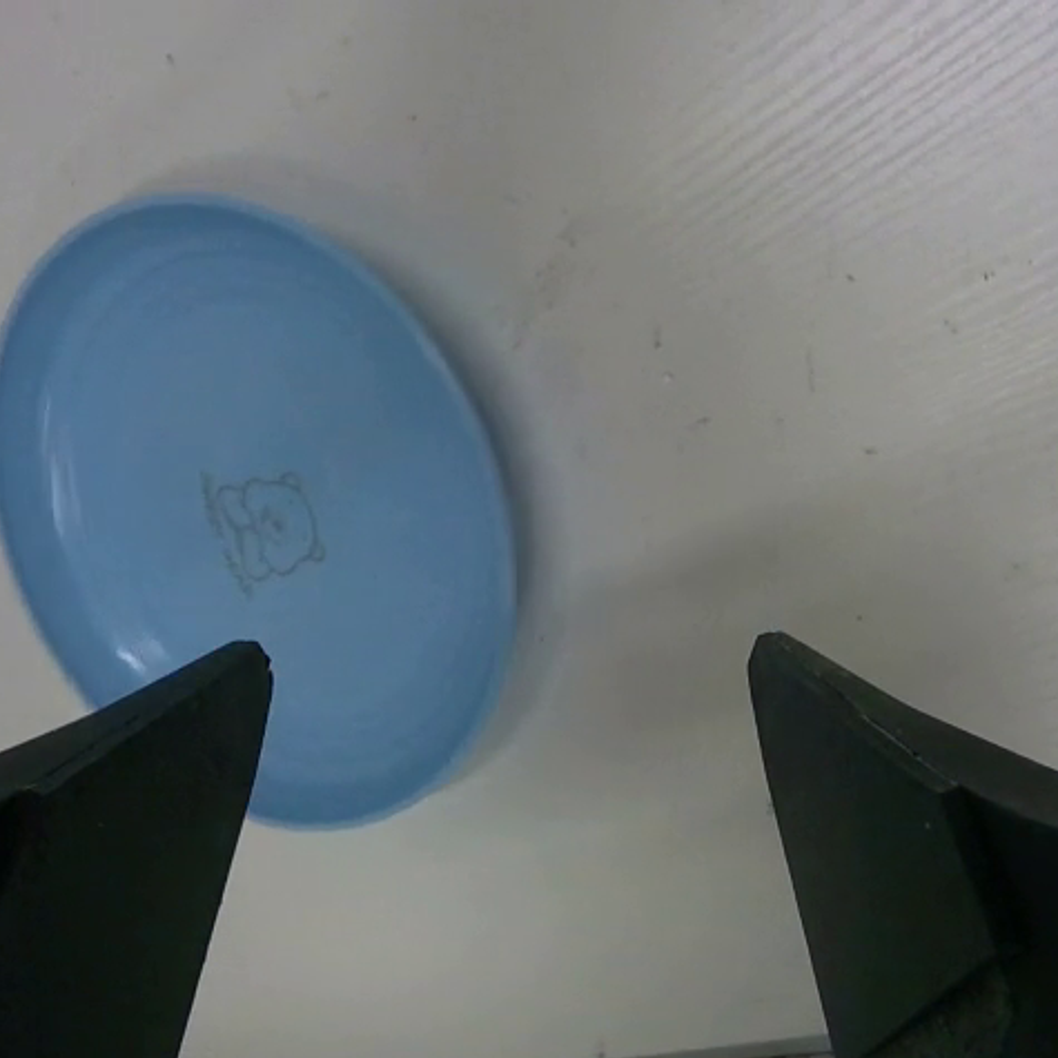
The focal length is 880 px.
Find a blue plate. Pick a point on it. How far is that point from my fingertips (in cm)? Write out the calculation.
Where the fingertips would meet: at (508, 655), depth: about 14.9 cm
Blue plate: at (248, 513), depth: about 27.8 cm
Ahead = object depth - fingertip depth = 27.8 - 14.9 = 12.9 cm
Right of the fingertips: about -8.7 cm
Down from the fingertips: about -2.8 cm
Straight-line distance = sqrt(ahead^2 + right^2 + down^2) = sqrt(12.9^2 + (-8.7)^2 + (-2.8)^2) = 15.8 cm
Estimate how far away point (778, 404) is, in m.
0.214
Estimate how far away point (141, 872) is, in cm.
10.2
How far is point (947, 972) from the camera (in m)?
0.078
